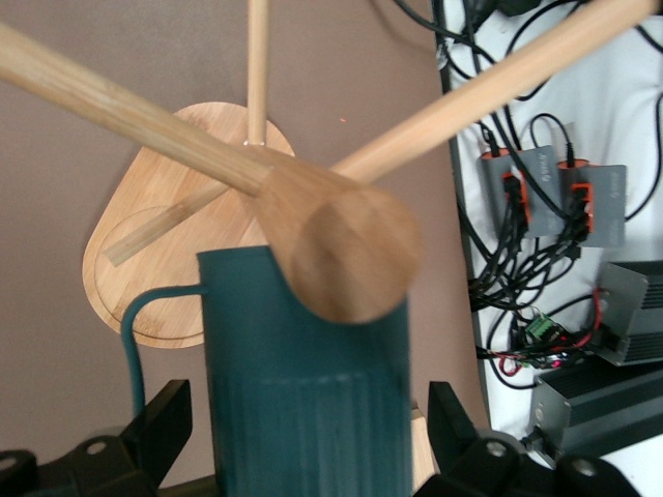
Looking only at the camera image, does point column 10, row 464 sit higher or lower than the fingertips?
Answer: Point column 10, row 464 is lower in the camera image.
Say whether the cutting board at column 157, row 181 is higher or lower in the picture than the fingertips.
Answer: The cutting board at column 157, row 181 is higher in the picture.
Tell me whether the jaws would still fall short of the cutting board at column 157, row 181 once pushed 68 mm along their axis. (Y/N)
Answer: Y.
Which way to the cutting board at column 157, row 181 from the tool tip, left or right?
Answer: Pretty sure it's left.
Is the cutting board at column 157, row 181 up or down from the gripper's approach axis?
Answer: It's up in the gripper's frame.
